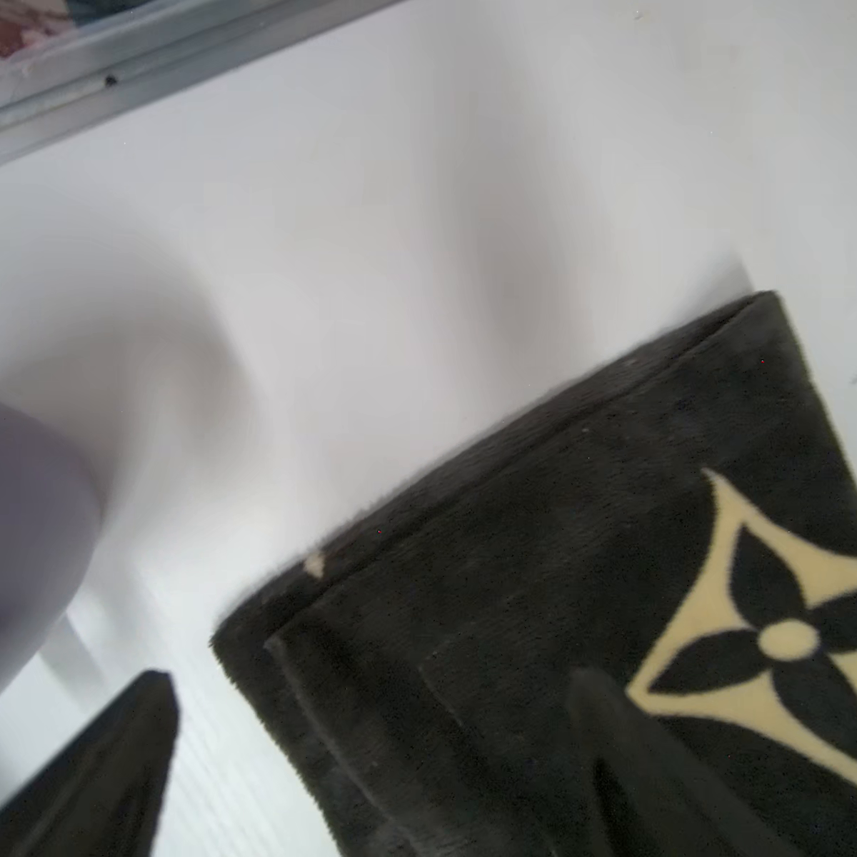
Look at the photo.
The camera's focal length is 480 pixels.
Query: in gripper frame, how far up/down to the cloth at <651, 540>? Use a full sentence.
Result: The up/down offset of the cloth at <651, 540> from the tool axis, in gripper coordinates, is 5.3 cm down.
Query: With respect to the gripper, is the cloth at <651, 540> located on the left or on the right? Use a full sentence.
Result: To line up with the cloth at <651, 540>, the gripper must shift right.
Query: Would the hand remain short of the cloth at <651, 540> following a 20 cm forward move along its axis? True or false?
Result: false
